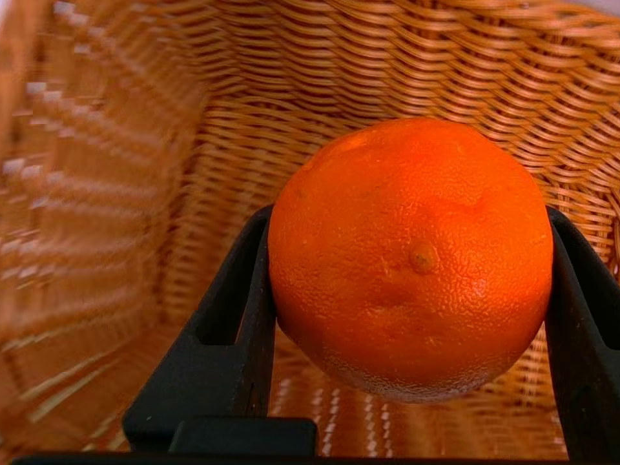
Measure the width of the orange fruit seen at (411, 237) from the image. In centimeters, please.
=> 6.3 centimeters.
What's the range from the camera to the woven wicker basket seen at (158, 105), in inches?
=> 7.2 inches.
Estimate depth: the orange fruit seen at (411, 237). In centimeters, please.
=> 8.0 centimeters.
